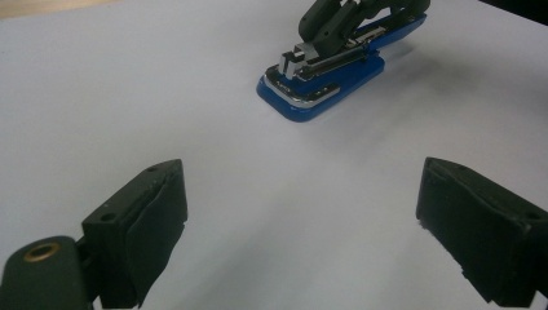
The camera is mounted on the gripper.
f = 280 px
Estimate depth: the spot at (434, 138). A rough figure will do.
23 centimeters
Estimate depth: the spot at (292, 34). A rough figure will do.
31 centimeters
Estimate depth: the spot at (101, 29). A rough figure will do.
27 centimeters
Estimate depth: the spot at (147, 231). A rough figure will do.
7 centimeters
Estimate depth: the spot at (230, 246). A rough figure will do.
15 centimeters
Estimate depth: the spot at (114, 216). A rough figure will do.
6 centimeters
